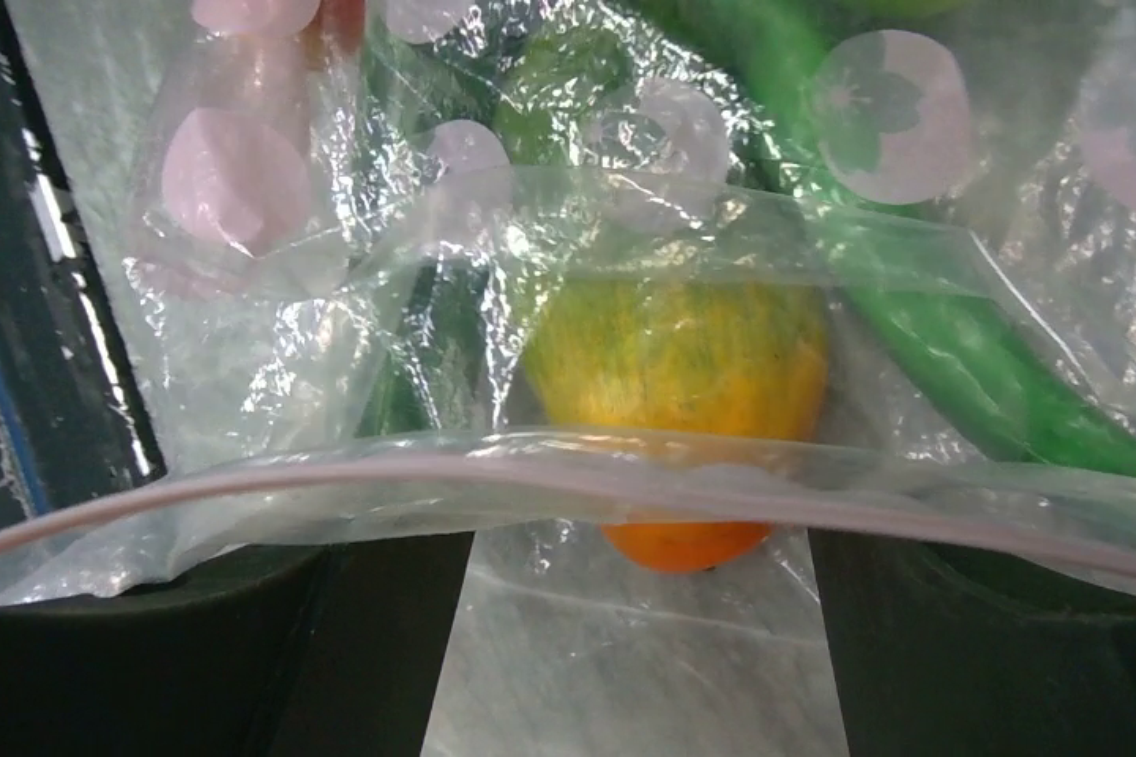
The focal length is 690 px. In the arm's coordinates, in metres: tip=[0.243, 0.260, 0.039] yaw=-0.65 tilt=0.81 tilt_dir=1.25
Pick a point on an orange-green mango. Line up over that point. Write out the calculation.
Orange-green mango: pixel (677, 371)
Where the gripper would land: (637, 461)
Error right in the image: about 0.012 m
Error up in the image: about 0.022 m
Image right, in the arm's axes = (cos(yaw), sin(yaw)) = (cos(-0.65), sin(-0.65)) = (0.796, -0.605)
Image up, in the arm's axes = (-sin(yaw), cos(yaw)) = (0.605, 0.796)
Move = error right * image right + error up * image up = 0.012 * (0.796, -0.605) + 0.022 * (0.605, 0.796) = (0.023, 0.010) m
Target = tip + move = (0.243, 0.260) + (0.023, 0.010) = (0.266, 0.270) m
Distance to move = sqrt(0.023^2 + 0.010^2) = 0.025 m
Lined up before moving (within 0.02 m)? 0.025 >= 0.02, so no
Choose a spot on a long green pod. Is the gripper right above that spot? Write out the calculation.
Long green pod: pixel (930, 347)
Where the gripper would land: (637, 461)
Error right in the image: about 0.059 m
Error up in the image: about 0.025 m
Image right, in the arm's axes = (cos(yaw), sin(yaw)) = (cos(-0.65), sin(-0.65)) = (0.796, -0.605)
Image up, in the arm's axes = (-sin(yaw), cos(yaw)) = (0.605, 0.796)
Move = error right * image right + error up * image up = 0.059 * (0.796, -0.605) + 0.025 * (0.605, 0.796) = (0.062, -0.016) m
Target = tip + move = (0.243, 0.260) + (0.062, -0.016) = (0.305, 0.244) m
Distance to move = sqrt(0.062^2 + (-0.016)^2) = 0.064 m
Lined up (within 0.02 m)? 0.064 >= 0.02, so no
